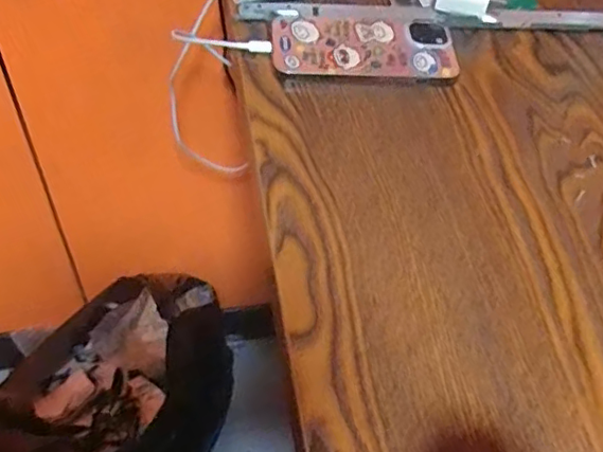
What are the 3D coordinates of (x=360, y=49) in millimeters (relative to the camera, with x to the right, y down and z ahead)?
(45, -134, 476)

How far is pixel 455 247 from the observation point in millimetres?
393

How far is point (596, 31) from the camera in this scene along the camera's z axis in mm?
529

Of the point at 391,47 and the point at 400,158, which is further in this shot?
the point at 391,47

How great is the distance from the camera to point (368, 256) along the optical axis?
38.3 centimetres

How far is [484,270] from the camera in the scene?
38.5 centimetres

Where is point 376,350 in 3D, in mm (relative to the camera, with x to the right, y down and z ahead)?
(42, 69, 349)

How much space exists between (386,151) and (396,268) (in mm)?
93

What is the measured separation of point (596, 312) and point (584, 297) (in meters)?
0.011

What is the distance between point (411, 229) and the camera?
39.8 centimetres

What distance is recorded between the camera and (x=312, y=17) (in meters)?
0.493

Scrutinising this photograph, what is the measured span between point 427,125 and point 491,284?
0.427 feet

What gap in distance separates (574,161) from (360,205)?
0.161 meters

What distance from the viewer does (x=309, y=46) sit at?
0.473 metres

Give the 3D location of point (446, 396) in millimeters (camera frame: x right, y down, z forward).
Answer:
(77, 91, 335)

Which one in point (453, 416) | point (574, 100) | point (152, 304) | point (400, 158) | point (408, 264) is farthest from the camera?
point (152, 304)

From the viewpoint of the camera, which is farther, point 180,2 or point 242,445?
point 242,445

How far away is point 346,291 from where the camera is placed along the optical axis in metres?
0.369

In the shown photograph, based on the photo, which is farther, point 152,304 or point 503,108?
point 152,304

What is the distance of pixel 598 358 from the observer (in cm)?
35.7

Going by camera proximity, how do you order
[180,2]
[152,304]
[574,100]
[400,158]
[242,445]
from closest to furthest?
1. [400,158]
2. [574,100]
3. [180,2]
4. [152,304]
5. [242,445]

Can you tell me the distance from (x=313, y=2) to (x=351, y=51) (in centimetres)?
6.6

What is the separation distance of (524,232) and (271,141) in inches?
6.94
